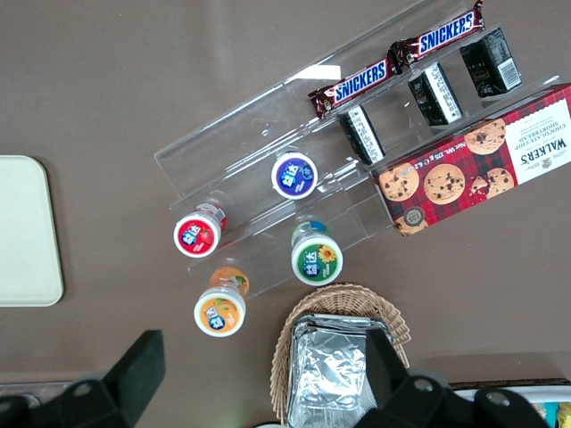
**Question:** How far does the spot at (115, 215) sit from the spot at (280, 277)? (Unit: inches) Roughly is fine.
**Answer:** 12

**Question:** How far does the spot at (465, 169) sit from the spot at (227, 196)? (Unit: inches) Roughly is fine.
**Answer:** 14

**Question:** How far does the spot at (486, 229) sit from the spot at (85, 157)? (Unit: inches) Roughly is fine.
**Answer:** 26

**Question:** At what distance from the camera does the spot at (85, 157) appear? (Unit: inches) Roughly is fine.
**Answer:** 22

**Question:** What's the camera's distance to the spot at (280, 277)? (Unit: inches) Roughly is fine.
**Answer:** 21

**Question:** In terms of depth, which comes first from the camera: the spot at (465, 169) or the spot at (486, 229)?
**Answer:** spot at (465, 169)

